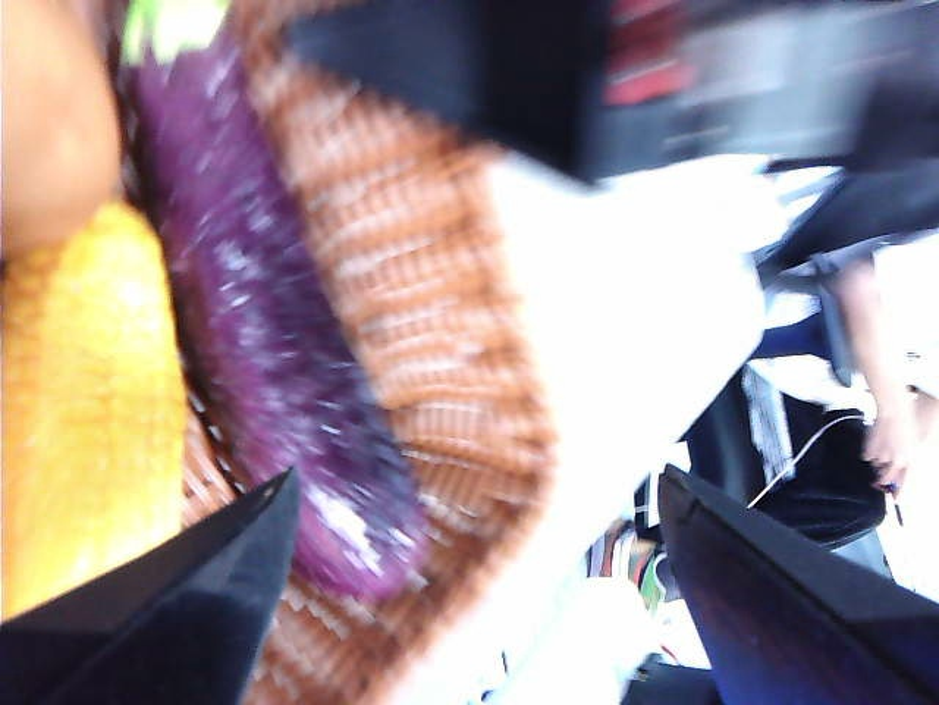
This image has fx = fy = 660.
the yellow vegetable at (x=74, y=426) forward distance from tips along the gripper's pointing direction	3.9 centimetres.
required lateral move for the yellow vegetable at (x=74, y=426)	Left.
